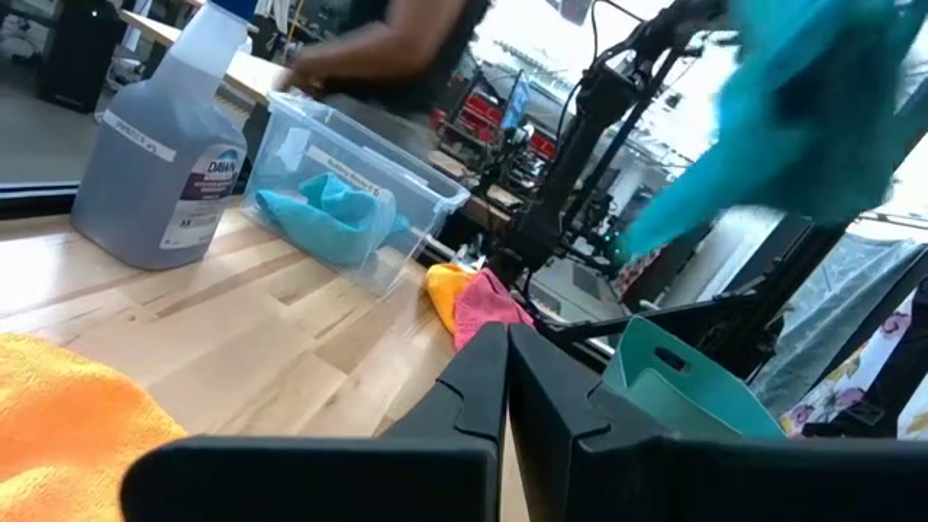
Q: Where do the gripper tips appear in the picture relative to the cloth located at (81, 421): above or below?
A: Above.
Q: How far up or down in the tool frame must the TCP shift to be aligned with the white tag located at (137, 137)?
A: 26 mm up.
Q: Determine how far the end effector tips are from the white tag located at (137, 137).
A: 376 mm.
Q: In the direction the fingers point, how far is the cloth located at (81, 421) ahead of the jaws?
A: 100 mm.
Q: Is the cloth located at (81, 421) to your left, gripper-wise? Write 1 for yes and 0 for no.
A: 1
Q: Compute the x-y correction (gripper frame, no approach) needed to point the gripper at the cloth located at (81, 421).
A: 210 mm left and 102 mm down.
